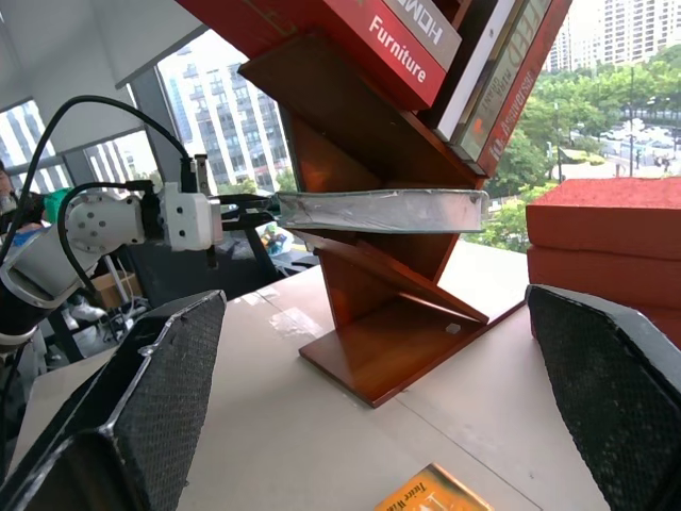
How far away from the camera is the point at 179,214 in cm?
34.3

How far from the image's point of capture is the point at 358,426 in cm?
40.1

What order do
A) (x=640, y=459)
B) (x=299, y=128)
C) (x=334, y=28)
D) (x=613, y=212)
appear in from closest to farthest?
(x=640, y=459)
(x=334, y=28)
(x=613, y=212)
(x=299, y=128)

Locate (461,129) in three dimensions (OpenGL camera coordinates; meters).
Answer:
(0.113, 0.112, -0.370)

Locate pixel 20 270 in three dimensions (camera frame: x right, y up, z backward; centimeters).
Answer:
(-27.5, -1.4, -36.5)

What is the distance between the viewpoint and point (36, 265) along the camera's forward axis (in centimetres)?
36.7

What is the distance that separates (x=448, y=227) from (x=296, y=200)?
0.14 metres

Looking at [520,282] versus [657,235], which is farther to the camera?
[520,282]

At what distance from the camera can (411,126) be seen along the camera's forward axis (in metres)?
0.35

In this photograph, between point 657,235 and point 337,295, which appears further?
point 337,295

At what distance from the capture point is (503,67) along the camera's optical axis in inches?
14.63

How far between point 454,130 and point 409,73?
79 millimetres

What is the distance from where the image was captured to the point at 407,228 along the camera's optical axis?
1.175 feet

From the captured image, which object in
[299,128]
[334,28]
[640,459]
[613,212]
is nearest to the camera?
[640,459]

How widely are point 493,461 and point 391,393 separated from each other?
4.59 inches

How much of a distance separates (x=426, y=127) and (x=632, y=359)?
327 millimetres

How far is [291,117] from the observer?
45.8 cm

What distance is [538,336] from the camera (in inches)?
3.80

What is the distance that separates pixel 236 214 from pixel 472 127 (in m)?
0.23

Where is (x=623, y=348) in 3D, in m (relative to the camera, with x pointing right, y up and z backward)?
(0.047, -0.015, -0.067)

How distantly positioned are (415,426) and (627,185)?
30.5 centimetres

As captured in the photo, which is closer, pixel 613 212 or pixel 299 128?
pixel 613 212

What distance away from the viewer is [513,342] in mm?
462
